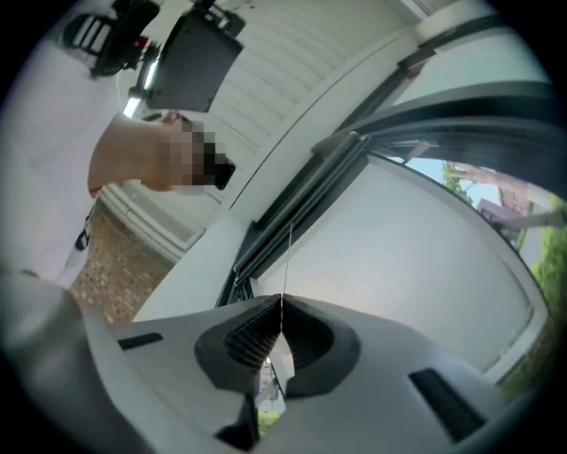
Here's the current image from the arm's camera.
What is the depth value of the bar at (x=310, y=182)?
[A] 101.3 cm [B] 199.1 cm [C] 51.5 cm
C
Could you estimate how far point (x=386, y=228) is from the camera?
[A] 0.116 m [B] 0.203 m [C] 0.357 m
C
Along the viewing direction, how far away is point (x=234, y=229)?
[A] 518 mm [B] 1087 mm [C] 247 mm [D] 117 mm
B
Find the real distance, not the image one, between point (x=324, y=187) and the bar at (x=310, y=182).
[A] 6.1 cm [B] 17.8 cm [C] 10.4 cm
A
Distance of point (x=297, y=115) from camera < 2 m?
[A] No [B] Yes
B
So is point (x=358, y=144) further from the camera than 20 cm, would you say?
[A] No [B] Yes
B
